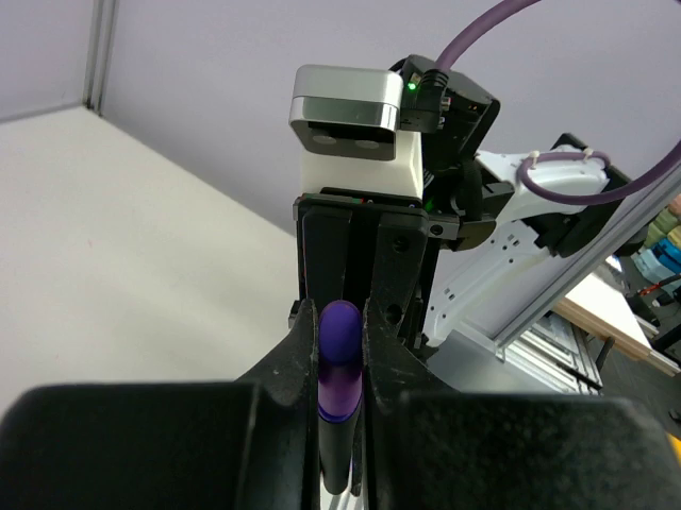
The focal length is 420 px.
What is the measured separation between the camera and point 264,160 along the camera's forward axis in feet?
2.791

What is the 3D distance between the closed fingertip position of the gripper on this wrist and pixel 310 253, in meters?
0.048

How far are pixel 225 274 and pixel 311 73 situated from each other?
567mm

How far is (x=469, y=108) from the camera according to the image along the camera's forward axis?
23.1 centimetres

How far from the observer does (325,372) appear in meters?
0.126

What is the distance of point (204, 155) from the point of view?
88.2 cm

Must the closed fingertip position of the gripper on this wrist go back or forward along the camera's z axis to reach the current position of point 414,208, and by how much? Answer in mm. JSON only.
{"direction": "forward", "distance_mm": 41}

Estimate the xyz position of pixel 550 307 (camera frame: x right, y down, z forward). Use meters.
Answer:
(0.406, 0.100, 0.826)

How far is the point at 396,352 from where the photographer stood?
0.098 meters

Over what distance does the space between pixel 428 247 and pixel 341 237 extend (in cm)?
5.1

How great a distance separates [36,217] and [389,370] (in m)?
0.680

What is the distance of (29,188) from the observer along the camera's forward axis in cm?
61.9

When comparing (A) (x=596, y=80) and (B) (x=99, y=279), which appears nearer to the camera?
(B) (x=99, y=279)

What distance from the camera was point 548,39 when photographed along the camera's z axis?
0.627 metres

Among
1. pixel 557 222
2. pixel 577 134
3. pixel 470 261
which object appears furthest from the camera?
pixel 577 134

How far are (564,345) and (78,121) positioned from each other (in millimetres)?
1192

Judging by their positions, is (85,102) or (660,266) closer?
(85,102)

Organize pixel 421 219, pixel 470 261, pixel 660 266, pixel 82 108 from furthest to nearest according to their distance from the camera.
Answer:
pixel 660 266, pixel 82 108, pixel 470 261, pixel 421 219

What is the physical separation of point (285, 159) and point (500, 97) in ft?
1.352

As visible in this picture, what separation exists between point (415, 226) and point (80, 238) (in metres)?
0.590

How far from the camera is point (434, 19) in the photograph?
65.4 cm

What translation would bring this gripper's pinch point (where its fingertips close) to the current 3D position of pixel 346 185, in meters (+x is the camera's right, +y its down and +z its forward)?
(0.002, -0.053, 0.049)

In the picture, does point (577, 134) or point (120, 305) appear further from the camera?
point (577, 134)

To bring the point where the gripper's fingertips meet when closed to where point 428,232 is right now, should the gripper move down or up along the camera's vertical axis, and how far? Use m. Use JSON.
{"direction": "up", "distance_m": 0.030}

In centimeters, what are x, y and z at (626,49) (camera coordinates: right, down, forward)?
(41.1, -30.6, 60.7)

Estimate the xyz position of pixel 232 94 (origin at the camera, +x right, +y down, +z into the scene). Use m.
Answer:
(-0.219, -0.315, 0.800)

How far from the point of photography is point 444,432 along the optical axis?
0.038 metres
